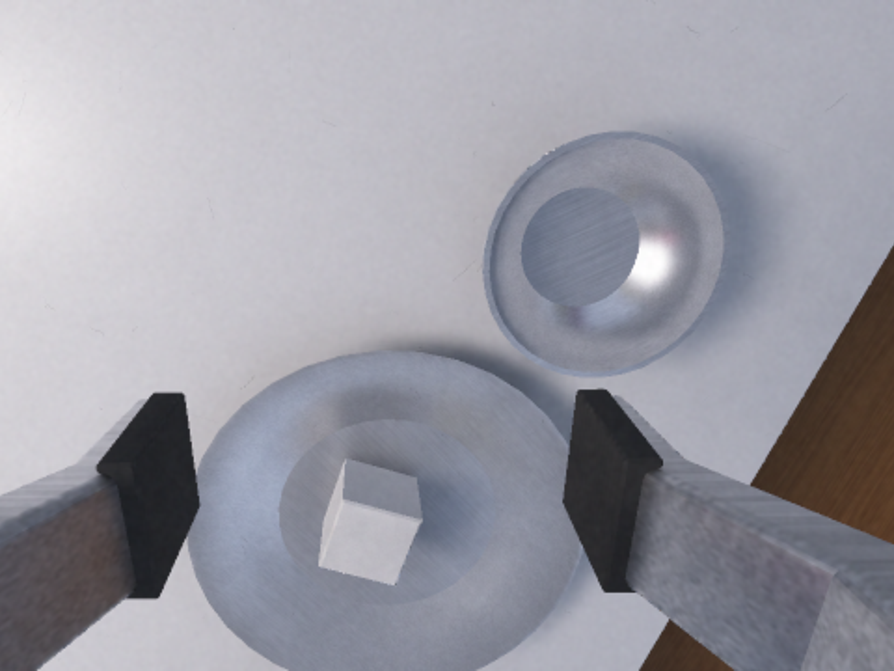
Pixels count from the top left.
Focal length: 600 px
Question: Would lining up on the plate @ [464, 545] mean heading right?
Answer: Yep.

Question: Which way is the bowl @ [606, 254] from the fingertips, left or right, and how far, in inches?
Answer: 4.5 in to the right.

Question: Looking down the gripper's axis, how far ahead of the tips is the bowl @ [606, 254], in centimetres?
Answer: About 20.6 cm.

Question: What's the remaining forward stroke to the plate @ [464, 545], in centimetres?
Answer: About 19.6 cm.

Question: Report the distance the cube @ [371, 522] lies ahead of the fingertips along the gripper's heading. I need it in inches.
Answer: About 6.1 in.

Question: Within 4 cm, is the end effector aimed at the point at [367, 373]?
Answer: Nope.

